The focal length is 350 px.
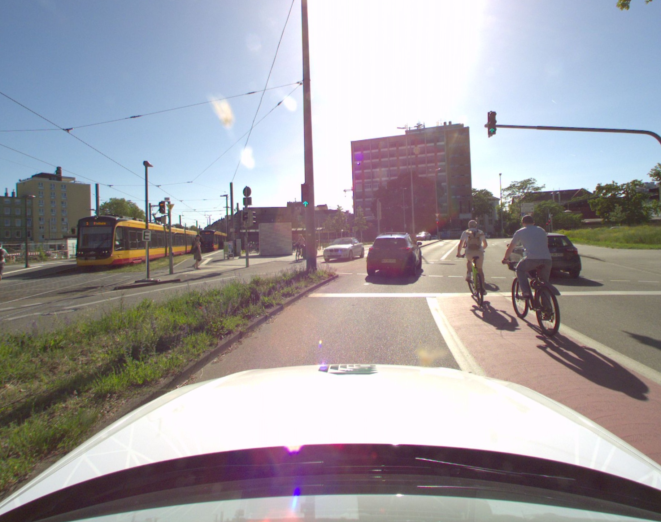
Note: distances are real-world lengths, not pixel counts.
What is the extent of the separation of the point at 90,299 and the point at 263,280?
4912mm

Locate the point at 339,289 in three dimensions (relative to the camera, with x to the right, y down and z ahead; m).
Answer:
(0.25, 0.77, 9.83)

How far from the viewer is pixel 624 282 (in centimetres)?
1002

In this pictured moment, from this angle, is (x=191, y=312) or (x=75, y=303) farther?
(x=75, y=303)

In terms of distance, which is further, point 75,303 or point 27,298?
point 27,298

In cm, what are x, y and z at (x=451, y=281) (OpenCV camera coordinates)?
(380, 63, 1099)

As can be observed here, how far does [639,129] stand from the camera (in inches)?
491

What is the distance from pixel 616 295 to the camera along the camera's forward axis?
8078 millimetres

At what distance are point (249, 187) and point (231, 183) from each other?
15.6 meters

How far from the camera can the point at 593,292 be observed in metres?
8.62

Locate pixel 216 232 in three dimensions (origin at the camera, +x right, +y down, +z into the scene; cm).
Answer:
(-1755, -437, 5399)

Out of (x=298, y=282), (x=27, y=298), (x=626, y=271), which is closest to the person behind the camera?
(x=298, y=282)

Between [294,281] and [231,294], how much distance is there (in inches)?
76.3

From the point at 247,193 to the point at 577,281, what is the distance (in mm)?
16222

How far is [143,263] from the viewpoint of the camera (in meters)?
26.4

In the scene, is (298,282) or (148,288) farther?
(148,288)

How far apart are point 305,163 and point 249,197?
8995 mm

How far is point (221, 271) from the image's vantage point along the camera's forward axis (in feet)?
59.5

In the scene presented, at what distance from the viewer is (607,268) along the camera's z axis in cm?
1350

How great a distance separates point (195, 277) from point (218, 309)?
9.96 m

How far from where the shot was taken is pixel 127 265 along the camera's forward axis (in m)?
23.8

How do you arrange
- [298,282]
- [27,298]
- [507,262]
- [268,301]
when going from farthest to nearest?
[27,298]
[298,282]
[268,301]
[507,262]

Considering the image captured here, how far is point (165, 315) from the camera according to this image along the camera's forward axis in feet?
20.8
